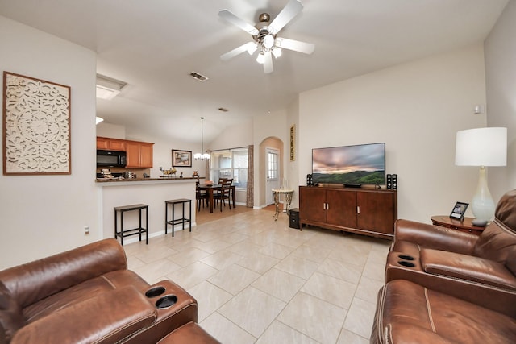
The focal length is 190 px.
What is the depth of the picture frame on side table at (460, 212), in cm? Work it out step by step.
Endpoints: (462, 202), (455, 219)
Physical size ~ 21.6 cm
Apparent size = sqrt((462 - 455)**2 + (219 - 202)**2) = 18 px
Distance = focal length * physical size / apparent size = 190 * 21.6 / 18 = 228.0 cm
